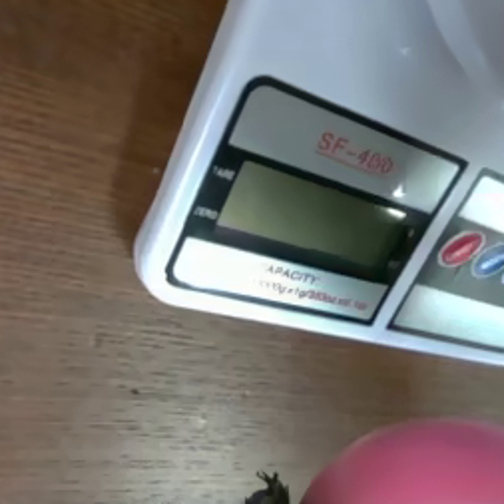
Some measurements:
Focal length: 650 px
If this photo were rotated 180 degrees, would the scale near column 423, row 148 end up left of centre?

yes

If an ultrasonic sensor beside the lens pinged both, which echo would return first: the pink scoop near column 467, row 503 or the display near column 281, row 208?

the pink scoop

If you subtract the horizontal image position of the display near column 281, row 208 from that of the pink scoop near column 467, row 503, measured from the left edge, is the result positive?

yes

